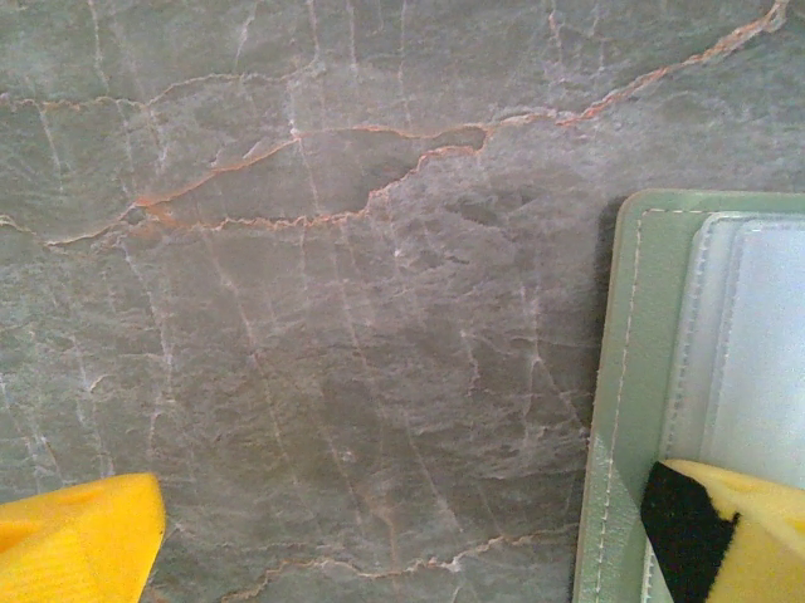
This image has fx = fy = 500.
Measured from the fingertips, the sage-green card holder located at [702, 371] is 6.0 cm away.
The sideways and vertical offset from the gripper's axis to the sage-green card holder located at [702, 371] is 5.6 cm right and 2.0 cm up.
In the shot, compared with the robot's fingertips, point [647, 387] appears higher.
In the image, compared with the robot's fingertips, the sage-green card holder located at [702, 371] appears higher.
